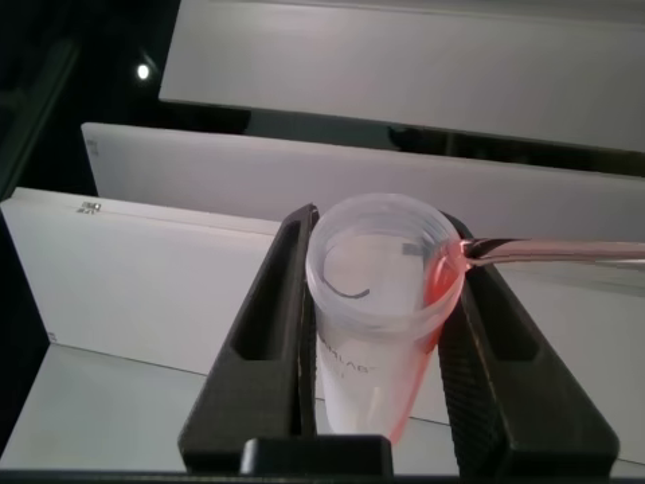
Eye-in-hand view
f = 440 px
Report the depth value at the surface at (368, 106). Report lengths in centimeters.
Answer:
Maybe 140.8 centimeters.
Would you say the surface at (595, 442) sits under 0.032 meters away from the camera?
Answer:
nope
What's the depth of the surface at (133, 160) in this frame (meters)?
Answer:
Roughly 1.154 meters from the viewpoint.
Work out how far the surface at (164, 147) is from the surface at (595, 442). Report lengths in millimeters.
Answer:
Close to 1168 millimeters.
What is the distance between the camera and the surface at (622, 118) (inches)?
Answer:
51.2 inches.
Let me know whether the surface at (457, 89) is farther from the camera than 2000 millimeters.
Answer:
nope
